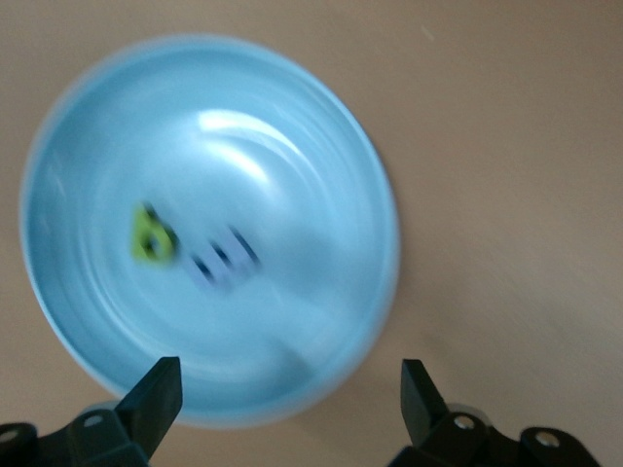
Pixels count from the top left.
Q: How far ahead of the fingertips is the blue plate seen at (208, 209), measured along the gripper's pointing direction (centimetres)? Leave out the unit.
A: 5.5
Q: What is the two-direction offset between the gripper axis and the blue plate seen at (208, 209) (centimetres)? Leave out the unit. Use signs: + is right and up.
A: [-5.0, 7.3]
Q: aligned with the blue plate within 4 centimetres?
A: no
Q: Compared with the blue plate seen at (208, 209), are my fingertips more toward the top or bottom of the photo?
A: bottom
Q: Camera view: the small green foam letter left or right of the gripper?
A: left
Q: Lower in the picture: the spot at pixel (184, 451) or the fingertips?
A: the spot at pixel (184, 451)
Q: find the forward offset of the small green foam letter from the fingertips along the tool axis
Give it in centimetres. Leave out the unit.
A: 5.6
